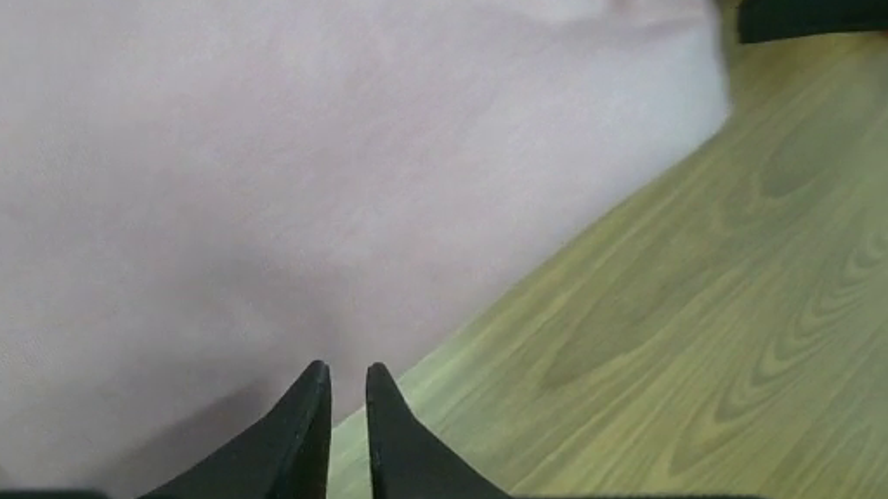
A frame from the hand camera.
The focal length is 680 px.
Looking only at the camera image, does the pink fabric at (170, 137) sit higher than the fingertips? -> Yes.
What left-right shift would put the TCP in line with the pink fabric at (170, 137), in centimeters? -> Left by 4.6 cm.
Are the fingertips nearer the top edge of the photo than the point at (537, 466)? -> Yes.
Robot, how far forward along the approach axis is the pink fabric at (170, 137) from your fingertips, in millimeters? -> 62 mm.
